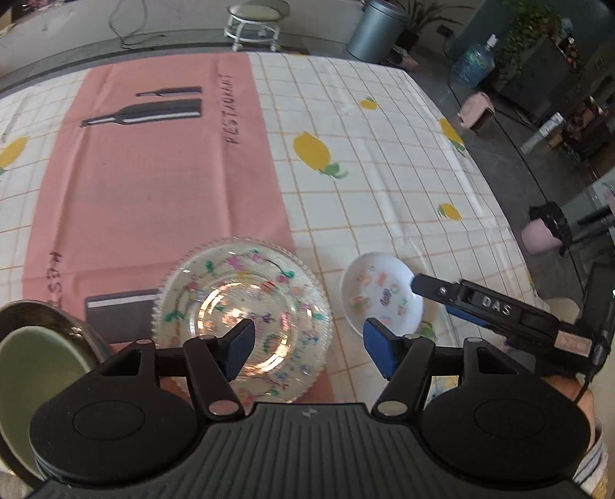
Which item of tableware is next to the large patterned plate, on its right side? A small white dish is next to the patterned plate, on its right.
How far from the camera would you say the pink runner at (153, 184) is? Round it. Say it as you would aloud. Twenty-six centimetres
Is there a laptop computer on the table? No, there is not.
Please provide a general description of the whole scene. A black gripper is positioned above a table covered with a pale, grid-patterned cloth decorated with lemons and a pink section printed with cutlery. A patterned plate, a small white dish and a dark-rimmed round container with a green interior are on the table. A small stool, a plant and various other items are visible in the background.
